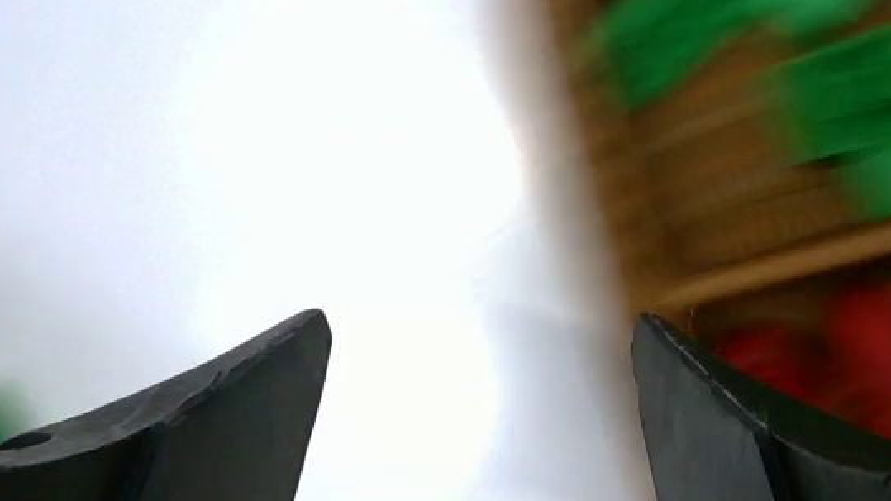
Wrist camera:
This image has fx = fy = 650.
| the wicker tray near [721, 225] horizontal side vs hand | right |
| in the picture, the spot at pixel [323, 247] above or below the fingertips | above |
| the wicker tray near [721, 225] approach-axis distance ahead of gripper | 66 mm |
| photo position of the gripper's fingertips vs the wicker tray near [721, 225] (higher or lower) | lower |
